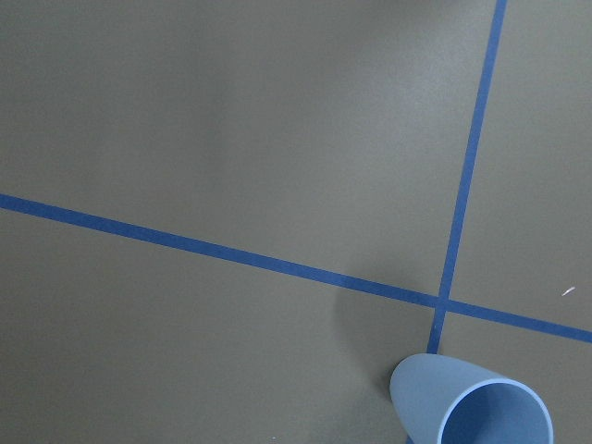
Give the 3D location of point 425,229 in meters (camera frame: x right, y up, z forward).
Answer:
(0.110, -0.005, 0.366)

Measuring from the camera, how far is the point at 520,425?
29.0 cm

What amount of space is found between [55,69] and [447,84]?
0.312m

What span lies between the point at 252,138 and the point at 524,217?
249 millimetres

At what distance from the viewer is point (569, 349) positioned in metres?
0.389

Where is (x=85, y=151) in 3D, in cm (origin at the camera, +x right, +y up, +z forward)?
(-15.7, 5.4, 31.9)

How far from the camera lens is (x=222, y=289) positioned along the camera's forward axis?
335 millimetres

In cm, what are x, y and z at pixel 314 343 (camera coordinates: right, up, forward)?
(1.5, -9.6, 34.8)

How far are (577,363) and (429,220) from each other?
0.639 feet

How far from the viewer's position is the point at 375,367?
1.169ft

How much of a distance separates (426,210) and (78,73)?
0.295 metres

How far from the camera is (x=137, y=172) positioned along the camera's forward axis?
0.326m

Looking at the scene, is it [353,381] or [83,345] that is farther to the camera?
[353,381]

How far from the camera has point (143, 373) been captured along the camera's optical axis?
324 millimetres

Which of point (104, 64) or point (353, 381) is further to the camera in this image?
point (353, 381)

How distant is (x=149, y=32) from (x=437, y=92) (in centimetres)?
23.9

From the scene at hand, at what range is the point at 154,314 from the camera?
1.070 feet

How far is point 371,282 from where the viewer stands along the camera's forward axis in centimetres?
35.7

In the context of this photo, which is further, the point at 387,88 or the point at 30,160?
the point at 387,88

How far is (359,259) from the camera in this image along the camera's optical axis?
1.166 feet

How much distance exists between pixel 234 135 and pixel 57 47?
14.3 centimetres
